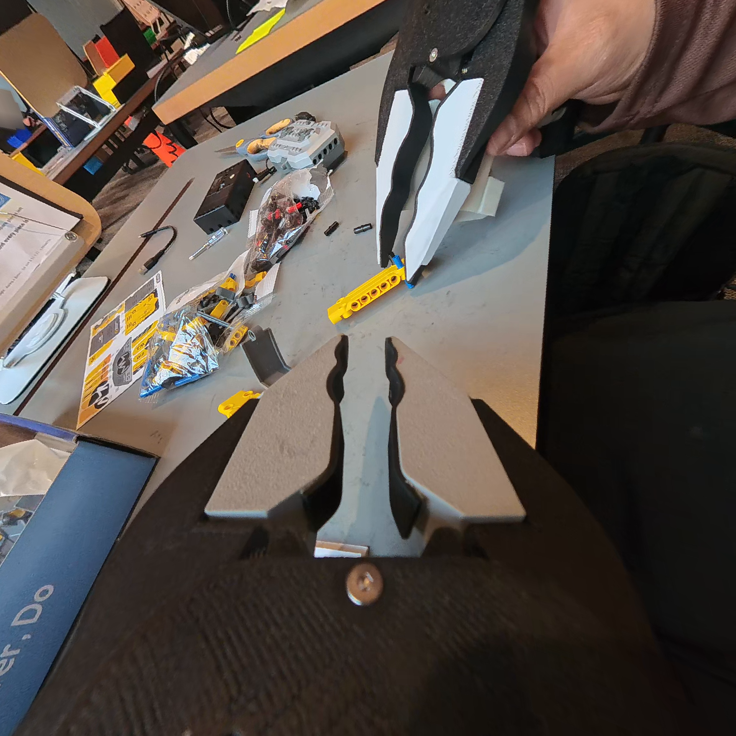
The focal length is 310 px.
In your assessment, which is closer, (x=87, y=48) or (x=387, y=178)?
(x=387, y=178)

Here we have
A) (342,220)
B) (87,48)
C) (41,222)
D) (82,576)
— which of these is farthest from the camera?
(87,48)

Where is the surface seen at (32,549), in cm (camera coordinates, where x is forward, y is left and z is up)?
(18.0, 19.5, -10.6)

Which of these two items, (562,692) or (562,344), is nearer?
(562,692)

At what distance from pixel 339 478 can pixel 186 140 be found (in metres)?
2.73

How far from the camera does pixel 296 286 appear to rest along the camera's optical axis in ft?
0.91

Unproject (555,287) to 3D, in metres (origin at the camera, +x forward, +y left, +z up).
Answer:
(0.661, -0.402, 0.172)

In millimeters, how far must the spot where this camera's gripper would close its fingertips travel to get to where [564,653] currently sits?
125

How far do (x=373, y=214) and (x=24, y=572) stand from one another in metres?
0.34

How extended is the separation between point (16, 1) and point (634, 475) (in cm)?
236.3

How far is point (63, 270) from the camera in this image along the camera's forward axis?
41.5 centimetres

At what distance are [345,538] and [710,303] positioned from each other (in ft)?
1.01

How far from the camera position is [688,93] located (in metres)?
0.18

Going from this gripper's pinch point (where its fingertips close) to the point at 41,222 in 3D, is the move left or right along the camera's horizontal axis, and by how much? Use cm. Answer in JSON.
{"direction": "left", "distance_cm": 42.5}

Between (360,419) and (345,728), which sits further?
(360,419)

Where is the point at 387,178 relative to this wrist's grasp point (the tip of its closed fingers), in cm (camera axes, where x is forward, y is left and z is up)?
(5.1, -1.3, 11.0)

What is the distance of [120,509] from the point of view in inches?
8.69

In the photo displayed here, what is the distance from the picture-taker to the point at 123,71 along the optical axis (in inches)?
68.06

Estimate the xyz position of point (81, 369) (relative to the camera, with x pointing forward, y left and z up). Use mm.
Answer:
(383, 355, -2)

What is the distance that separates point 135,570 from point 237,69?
0.76m

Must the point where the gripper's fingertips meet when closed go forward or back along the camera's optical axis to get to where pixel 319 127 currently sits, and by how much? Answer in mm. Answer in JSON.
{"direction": "forward", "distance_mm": 190}

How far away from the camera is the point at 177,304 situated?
11.52 inches

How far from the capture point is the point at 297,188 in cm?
33.5

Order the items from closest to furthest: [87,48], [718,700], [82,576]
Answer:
[718,700] < [82,576] < [87,48]

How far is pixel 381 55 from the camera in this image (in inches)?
19.94

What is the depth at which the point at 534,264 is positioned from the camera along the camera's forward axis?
18.6 cm

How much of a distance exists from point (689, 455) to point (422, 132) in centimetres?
25.8
